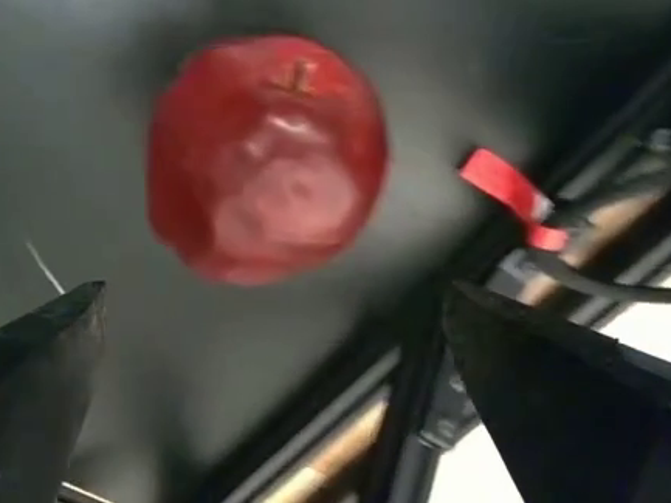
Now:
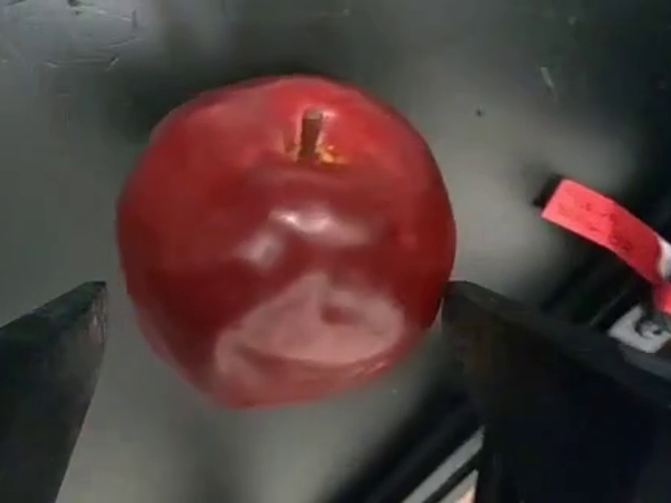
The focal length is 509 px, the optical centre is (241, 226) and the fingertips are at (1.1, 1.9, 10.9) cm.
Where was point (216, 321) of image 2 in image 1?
[222, 191]
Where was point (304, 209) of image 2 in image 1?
[288, 124]
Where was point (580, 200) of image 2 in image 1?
[489, 165]
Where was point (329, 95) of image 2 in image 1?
[312, 51]
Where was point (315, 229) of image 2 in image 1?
[297, 130]
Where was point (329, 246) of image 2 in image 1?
[306, 142]
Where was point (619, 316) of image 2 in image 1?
[506, 254]
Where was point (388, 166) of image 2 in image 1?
[350, 99]
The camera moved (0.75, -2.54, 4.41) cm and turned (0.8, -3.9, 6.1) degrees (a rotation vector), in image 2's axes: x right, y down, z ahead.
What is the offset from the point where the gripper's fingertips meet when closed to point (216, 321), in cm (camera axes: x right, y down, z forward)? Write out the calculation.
In image 1: (222, 191)
Lens distortion: small
Without the rotation = (222, 191) rotated by (-0.8, 3.9, -6.1) degrees = (253, 199)
Disparity in y = 199 − 321 = -122 px
Pixels from centre = 199 − 226 = -27 px
Depth = (focal length × move down − pixels from centre × move ahead) / disparity = (509 × (-2.54) − (-27) × 4.41) / (-122) = (-1292.86 − (-119.07)) / (-122) = -1173.79 / (-122) = 9.6 cm
Right of the camera = (x − centre x) × depth / focal length = (216 − 241) × 9.6 / 509 = -0.5 cm
Down from the camera = (y − centre y) × depth / focal length = (321 − 226) × 9.6 / 509 = 1.8 cm
From the fingertips = (right, down, depth) − fingertips = (-0.5, 1.8, 9.6) − (1.1, 1.9, 10.9) = (-1.6, -0.1, -1.3) cm
Between the fingers? yes
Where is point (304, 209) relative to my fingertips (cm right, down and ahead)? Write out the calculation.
In image 1: (288, 124)
Lens distortion: small
Without the rotation = (288, 124) rotated by (-0.8, 3.9, -6.1) degrees = (312, 124)
Disparity in y = 124 − 209 = -85 px
Pixels from centre = 124 − 226 = -102 px
Depth = (focal length × move down − pixels from centre × move ahead) / disparity = (509 × (-2.54) − (-102) × 4.41) / (-85) = (-1292.86 − (-449.82)) / (-85) = -843.04 / (-85) = 9.9 cm
Right of the camera = (x − centre x) × depth / focal length = (304 − 241) × 9.9 / 509 = 1.2 cm
Down from the camera = (y − centre y) × depth / focal length = (209 − 226) × 9.9 / 509 = -0.3 cm
From the fingertips = (right, down, depth) − fingertips = (1.2, -0.3, 9.9) − (1.1, 1.9, 10.9) = (0.1, -2.2, -1.0) cm
Between the fingers? no
